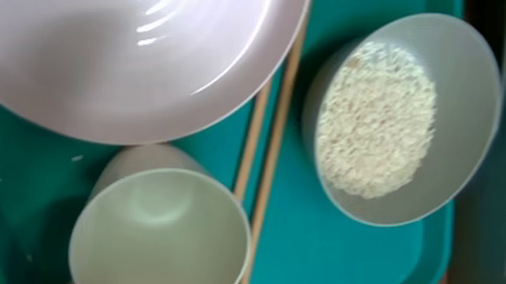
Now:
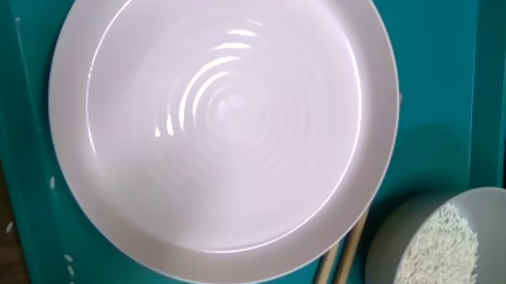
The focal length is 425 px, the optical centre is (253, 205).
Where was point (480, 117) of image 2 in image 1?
out of view
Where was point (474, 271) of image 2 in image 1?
[431, 126]
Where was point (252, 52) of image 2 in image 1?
out of view
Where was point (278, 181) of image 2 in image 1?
[186, 27]
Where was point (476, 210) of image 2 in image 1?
[431, 55]
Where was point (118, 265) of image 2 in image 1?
[23, 131]
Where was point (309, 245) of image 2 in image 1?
[229, 99]
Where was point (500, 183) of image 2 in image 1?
[459, 19]
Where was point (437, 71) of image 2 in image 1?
out of view
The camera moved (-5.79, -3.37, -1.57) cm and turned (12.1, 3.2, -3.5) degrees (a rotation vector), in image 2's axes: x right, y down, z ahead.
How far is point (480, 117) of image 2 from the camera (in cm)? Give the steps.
In image 1: out of view, so can't triangulate
Depth ~ 28.8 cm
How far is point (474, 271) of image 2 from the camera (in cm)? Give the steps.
In image 1: (431, 126)
Lens distortion: small
With the camera's turn undone = (431, 126) rotated by (-12.1, -3.2, 3.5) degrees = (403, 227)
Disparity in x = 403 - 474 = -71 px
Pixels from centre = 403 - 253 = 150 px
Depth = (focal length * move right - pixels from centre * move ahead) / disparity = (425 * (-5.79) - 150 * (-1.57)) / (-71) = (-2460.75 - (-235.5)) / (-71) = -2225.25 / (-71) = 31.3 cm
